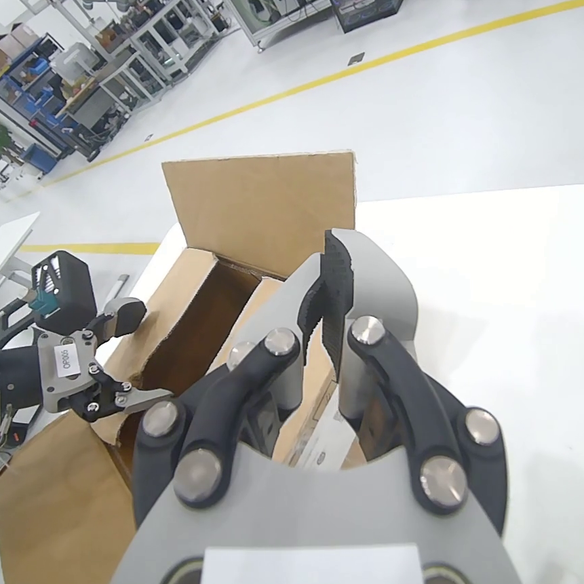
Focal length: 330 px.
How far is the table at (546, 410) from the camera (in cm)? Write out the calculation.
Real size ≈ 39.3 cm
Edges: (527, 189), (560, 565)
Apparent size = √((560 - 527)² + (565 - 189)²) = 377 px
Distance from the camera = focal length · real size / apparent size = 330 · 39.3 / 377 = 34.4 cm
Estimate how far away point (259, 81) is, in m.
2.931
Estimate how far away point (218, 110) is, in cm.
299.3
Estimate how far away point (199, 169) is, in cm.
36.1
